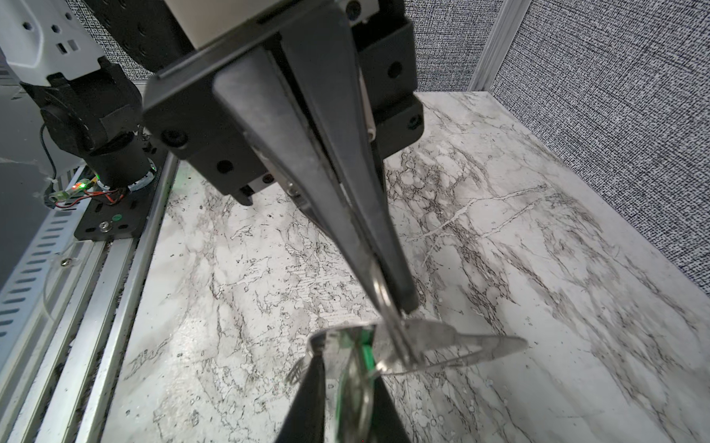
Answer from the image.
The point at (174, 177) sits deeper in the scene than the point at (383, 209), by 33 cm.
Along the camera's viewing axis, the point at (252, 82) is 7 cm out.
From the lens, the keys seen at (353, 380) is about 7 cm away.
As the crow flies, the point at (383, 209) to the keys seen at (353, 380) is 5 cm.
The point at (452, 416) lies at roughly 25 cm from the camera.
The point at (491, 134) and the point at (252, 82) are 61 cm apart.
